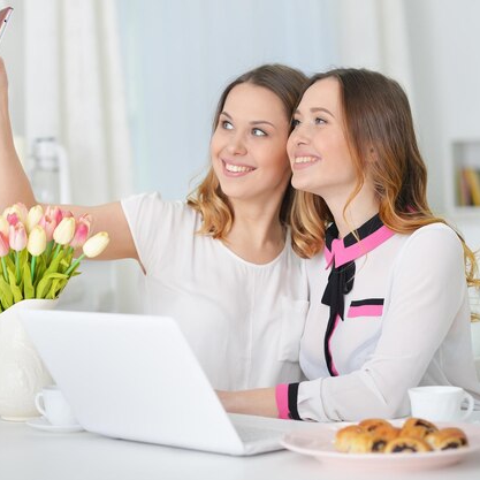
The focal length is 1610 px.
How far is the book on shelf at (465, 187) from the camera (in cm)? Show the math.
Edge pixels: (461, 168), (466, 206)
Actual span ≈ 17.0 cm
Span in the image = √((466 - 461)² + (206 - 168)²) = 38 px
Depth = focal length · actual span / span in the image = 1610 · 17.0 / 38 = 720.3 cm
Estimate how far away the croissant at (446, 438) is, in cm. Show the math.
Edge pixels: (425, 441), (466, 436)
Actual span ≈ 5.8 cm
Span in the image = √((466 - 425)² + (441 - 436)²) = 41 px
Depth = focal length · actual span / span in the image = 1610 · 5.8 / 41 = 227.8 cm
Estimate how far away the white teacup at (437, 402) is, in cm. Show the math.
Edge pixels: (409, 403), (474, 403)
Actual span ≈ 10.0 cm
Span in the image = 474 - 409 = 65 px
Depth = focal length · actual span / span in the image = 1610 · 10.0 / 65 = 247.7 cm
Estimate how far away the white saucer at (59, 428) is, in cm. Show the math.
Edge pixels: (27, 421), (83, 430)
Actual span ≈ 9.3 cm
Span in the image = √((83 - 27)² + (430 - 421)²) = 57 px
Depth = focal length · actual span / span in the image = 1610 · 9.3 / 57 = 262.7 cm
